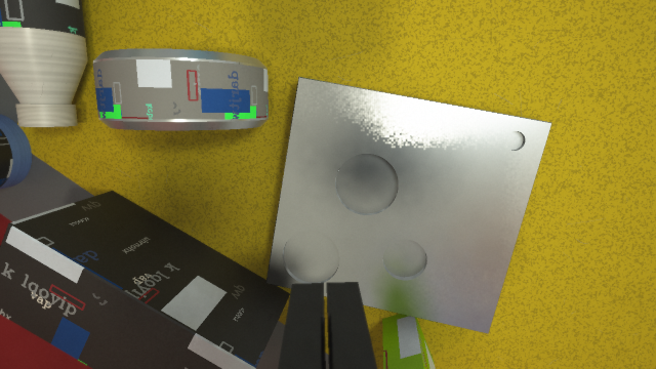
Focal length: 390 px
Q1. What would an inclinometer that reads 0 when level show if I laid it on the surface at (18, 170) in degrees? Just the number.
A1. 90

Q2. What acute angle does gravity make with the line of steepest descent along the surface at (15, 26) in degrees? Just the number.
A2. 70

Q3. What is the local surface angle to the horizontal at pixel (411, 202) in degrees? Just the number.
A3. 0

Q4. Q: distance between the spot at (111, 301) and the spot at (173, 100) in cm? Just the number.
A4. 11

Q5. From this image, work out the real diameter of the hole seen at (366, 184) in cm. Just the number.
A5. 4

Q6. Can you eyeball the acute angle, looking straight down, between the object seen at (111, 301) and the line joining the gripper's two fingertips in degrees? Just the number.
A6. 31

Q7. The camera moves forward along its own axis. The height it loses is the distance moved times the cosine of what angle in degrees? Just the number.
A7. 13

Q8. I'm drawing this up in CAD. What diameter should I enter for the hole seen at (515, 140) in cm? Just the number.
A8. 1

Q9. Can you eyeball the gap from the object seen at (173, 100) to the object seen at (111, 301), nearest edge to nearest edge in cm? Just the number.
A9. 6

